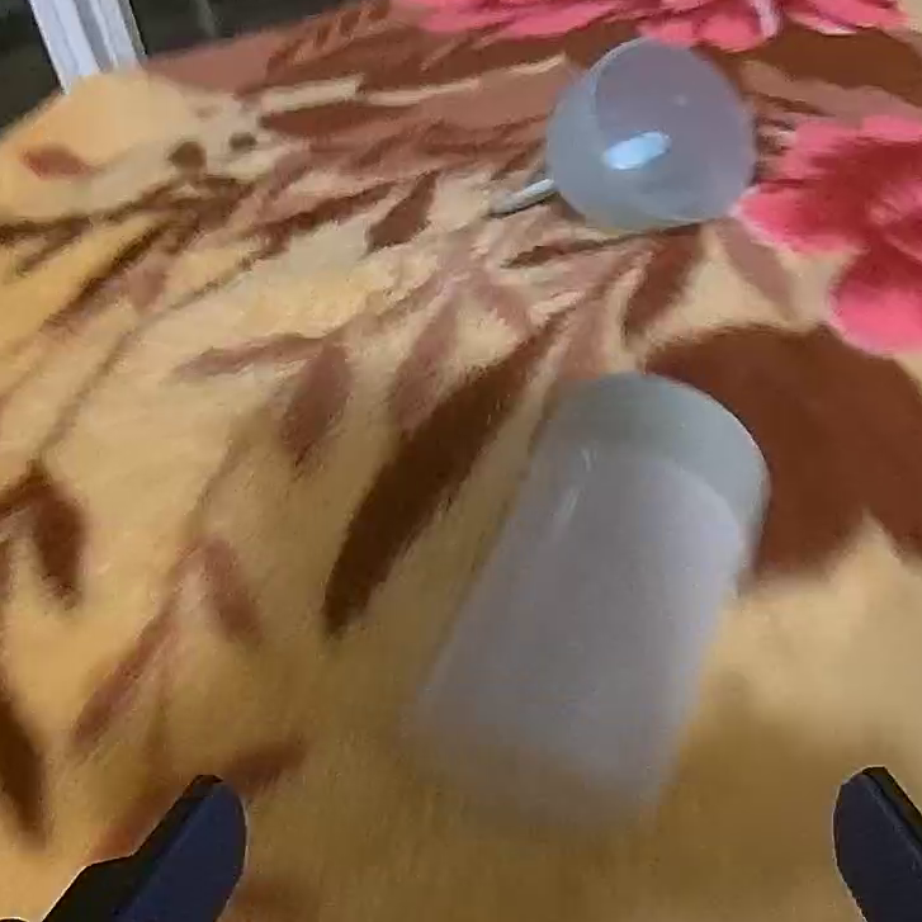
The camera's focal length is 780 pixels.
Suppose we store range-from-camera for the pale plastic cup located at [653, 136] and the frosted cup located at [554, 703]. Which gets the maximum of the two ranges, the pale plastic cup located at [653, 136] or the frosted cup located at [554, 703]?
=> The pale plastic cup.
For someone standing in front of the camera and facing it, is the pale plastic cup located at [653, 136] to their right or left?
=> Left.
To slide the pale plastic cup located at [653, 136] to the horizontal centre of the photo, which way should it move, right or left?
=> Left.
